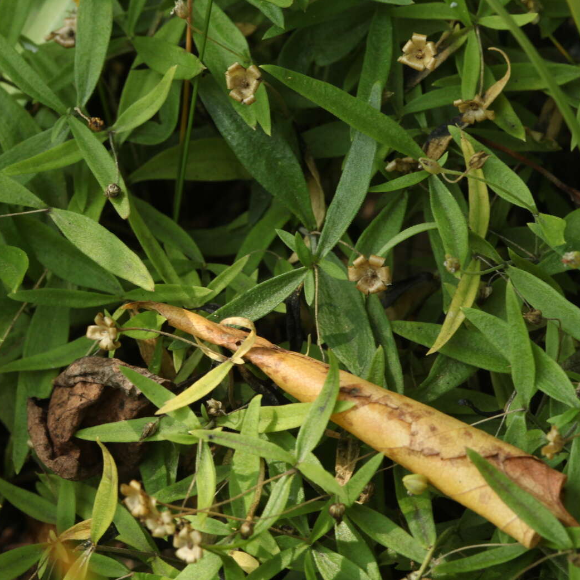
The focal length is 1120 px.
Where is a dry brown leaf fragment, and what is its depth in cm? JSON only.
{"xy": [398, 428], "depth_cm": 18.0}
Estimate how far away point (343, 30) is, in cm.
21.2
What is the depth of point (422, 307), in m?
0.21
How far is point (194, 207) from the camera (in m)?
0.23
